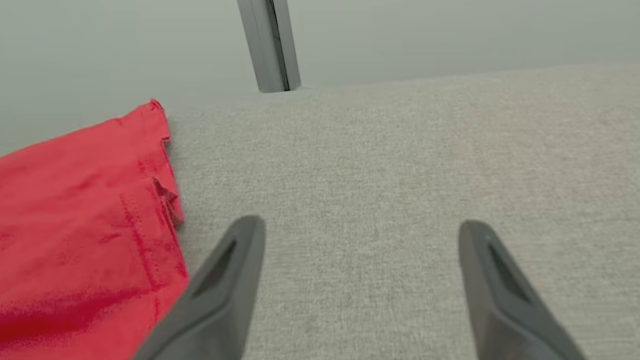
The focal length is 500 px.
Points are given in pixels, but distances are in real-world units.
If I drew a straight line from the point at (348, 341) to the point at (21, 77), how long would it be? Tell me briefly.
Estimated: 74 cm.

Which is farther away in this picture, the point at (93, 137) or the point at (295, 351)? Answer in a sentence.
The point at (93, 137) lies farther out.

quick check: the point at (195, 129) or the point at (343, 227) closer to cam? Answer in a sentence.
The nearer one is the point at (343, 227).

